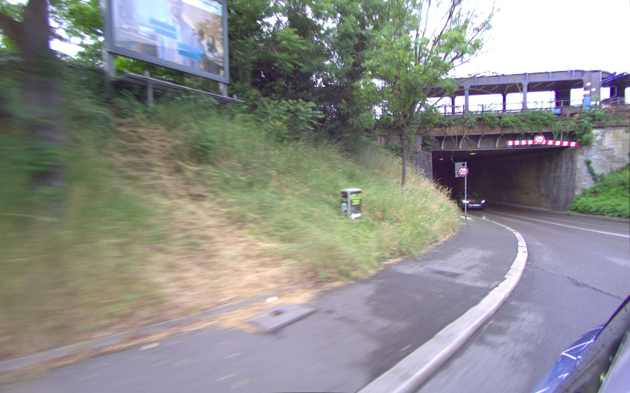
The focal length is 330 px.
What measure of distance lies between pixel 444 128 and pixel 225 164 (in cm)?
1758

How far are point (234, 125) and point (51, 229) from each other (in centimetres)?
729

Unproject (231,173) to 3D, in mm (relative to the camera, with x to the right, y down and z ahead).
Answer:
(-1782, -412, 7356)

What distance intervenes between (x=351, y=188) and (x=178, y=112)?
195 inches

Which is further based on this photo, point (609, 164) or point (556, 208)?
point (556, 208)

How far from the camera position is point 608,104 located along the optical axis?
20935 millimetres

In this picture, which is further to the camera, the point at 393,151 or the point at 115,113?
the point at 393,151

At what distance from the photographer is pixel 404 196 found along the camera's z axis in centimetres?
1037

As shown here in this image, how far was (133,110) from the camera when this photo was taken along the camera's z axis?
833 centimetres

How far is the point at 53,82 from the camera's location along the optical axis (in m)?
3.77

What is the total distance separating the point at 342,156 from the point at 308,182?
191 inches

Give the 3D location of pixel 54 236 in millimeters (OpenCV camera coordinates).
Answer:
(-2741, 453, 3480)

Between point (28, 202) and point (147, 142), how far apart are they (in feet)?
12.8

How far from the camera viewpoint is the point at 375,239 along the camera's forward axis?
6940 mm

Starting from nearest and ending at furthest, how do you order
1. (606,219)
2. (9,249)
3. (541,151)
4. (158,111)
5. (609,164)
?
1. (9,249)
2. (158,111)
3. (606,219)
4. (609,164)
5. (541,151)

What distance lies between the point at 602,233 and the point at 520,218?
6.09m

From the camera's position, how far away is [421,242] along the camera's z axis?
770 centimetres

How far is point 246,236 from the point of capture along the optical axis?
5214 mm

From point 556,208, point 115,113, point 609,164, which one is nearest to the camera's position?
point 115,113

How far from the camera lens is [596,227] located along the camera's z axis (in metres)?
14.0

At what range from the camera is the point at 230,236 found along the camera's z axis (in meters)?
5.14

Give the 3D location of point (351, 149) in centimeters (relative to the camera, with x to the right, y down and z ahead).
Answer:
(178, -182, 1426)
